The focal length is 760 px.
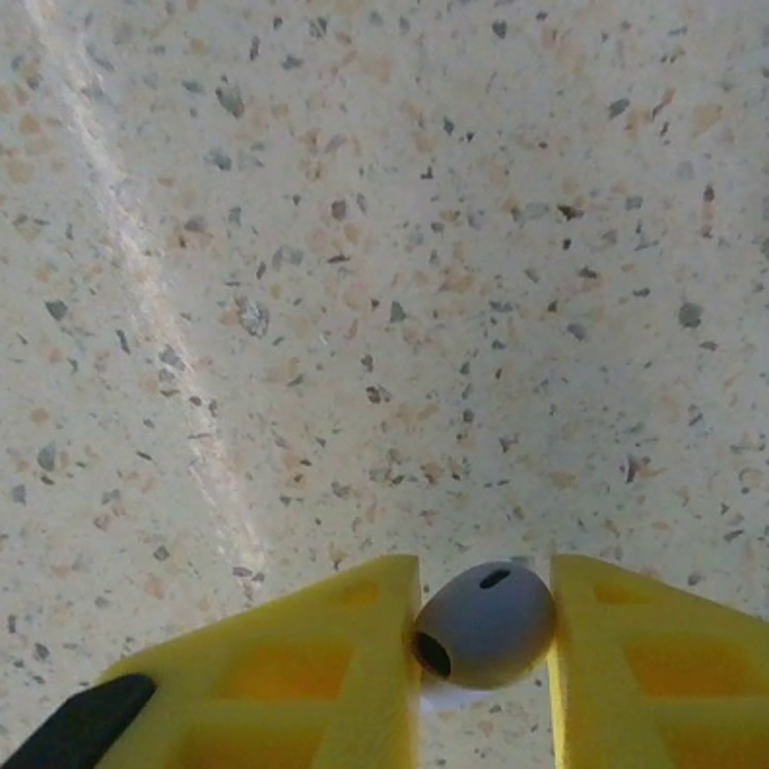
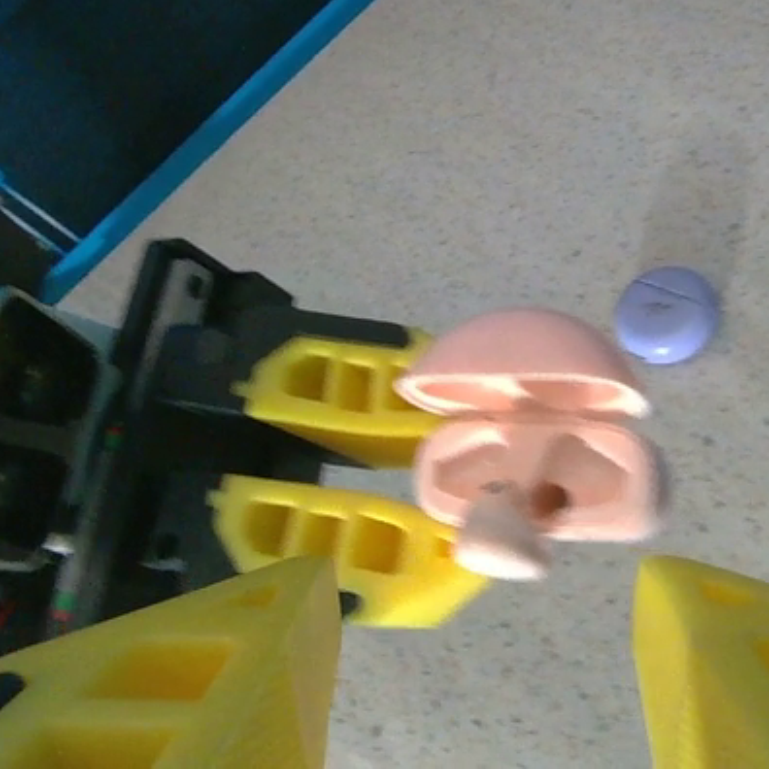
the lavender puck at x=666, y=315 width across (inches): 1.9
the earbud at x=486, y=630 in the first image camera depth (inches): 3.2
